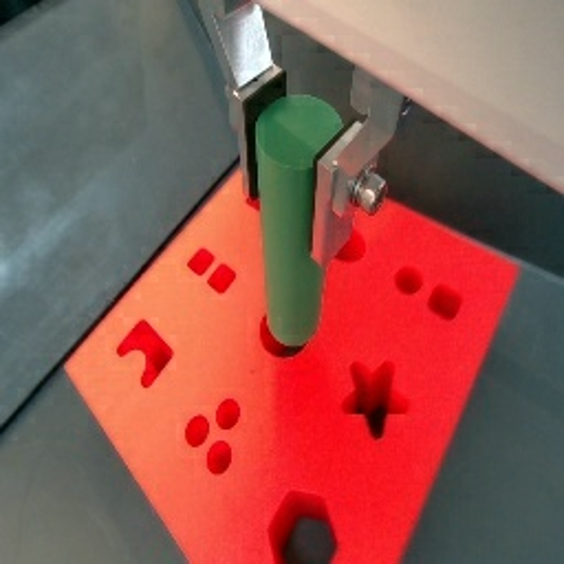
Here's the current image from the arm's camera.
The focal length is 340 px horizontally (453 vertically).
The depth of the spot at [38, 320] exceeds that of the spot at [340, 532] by 5.2 inches.
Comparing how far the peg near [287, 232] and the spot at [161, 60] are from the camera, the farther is the spot at [161, 60].
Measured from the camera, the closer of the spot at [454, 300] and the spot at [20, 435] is the spot at [454, 300].
